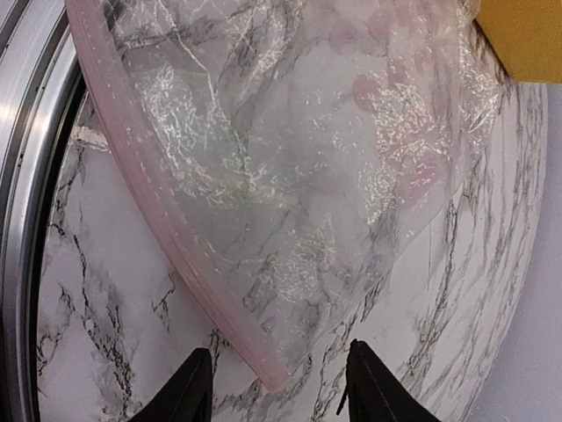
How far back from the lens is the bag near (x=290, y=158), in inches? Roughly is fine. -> That's 7 inches.
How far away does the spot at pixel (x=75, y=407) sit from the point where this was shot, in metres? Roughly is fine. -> Looks like 0.12 metres.
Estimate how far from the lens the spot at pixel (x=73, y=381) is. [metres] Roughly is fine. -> Approximately 0.12 metres.
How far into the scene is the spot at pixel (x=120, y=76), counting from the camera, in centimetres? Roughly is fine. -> I'd estimate 12 centimetres.
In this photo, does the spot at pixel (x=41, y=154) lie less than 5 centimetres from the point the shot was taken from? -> no
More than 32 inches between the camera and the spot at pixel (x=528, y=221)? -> no
